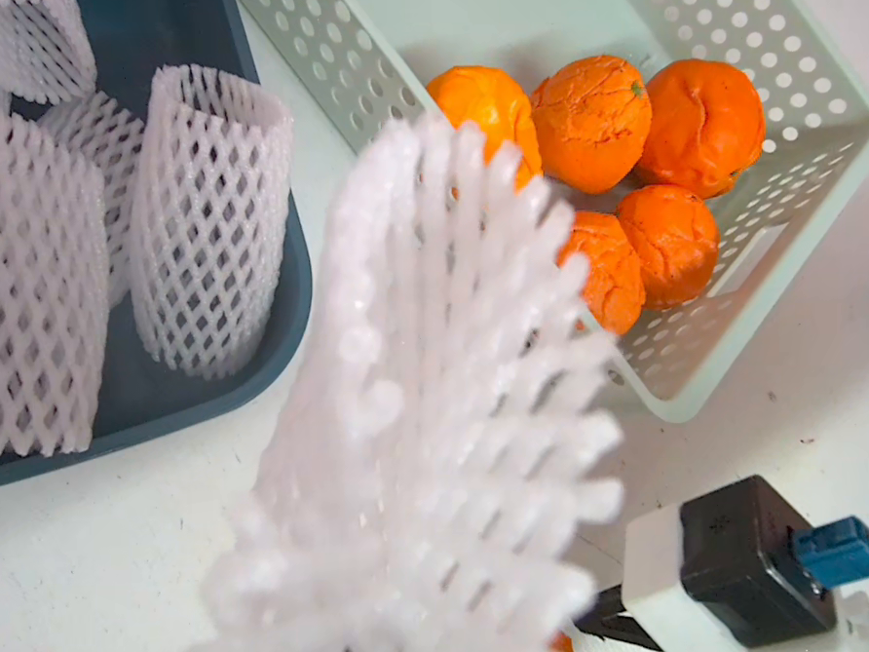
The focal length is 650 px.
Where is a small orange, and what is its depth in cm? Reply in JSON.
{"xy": [481, 96], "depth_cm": 31.3}
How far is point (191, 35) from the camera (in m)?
0.302
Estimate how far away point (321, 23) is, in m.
0.297
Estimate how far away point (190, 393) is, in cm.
25.8
